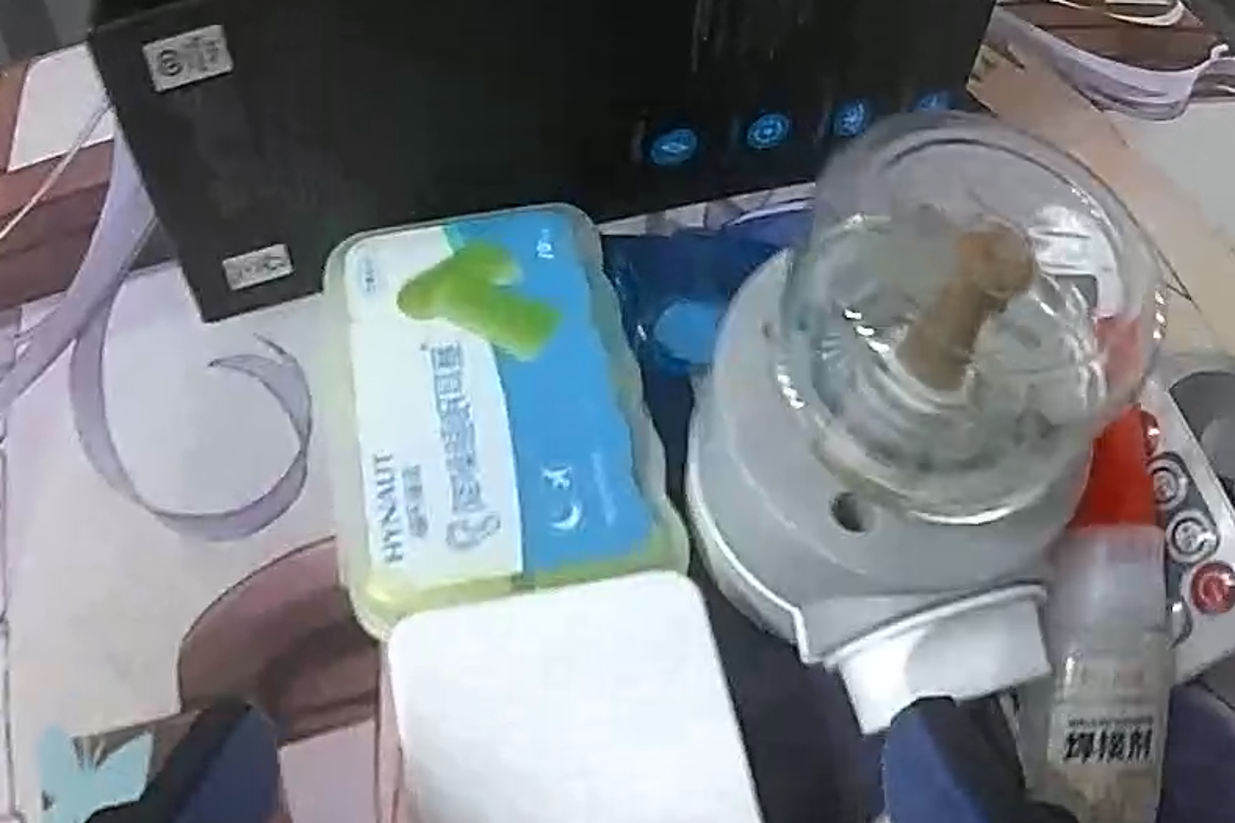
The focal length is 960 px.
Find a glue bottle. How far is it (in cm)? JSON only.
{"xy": [1115, 664], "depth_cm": 12.6}
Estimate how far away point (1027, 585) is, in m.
0.122
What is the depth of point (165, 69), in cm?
13.1
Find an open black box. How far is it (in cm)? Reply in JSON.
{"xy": [543, 24], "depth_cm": 14.7}
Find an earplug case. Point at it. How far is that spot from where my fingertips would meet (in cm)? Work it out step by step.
Where the fingertips would meet: at (581, 702), depth ≈ 13.1 cm
Earplug case: at (504, 413), depth ≈ 15.2 cm
Forward = object depth - fingertip depth = 15.2 - 13.1 = 2.1 cm
Right of the fingertips ≈ -1.2 cm
Down from the fingertips ≈ -4.1 cm
Distance = √(forward² + right² + down²) = √(2.1² + (-1.2)² + (-4.1)²) = 4.8 cm
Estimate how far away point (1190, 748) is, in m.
0.140
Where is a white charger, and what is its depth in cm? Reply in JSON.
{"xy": [573, 790], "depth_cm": 11.7}
